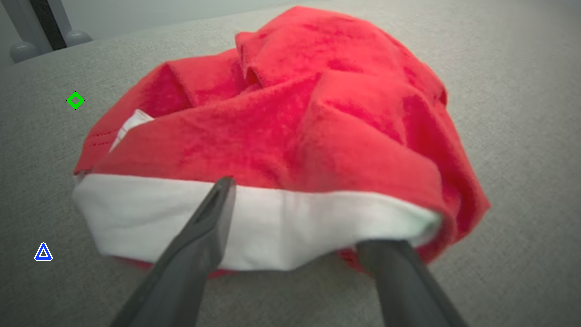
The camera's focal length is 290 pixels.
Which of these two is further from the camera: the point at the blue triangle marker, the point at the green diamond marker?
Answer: Between the point at the blue triangle marker and the point at the green diamond marker, the one lying at greater depth is the point at the green diamond marker.
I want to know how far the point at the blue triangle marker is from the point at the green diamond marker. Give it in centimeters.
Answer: A string stretched from the point at the blue triangle marker to the point at the green diamond marker would measure 12.6 centimetres.
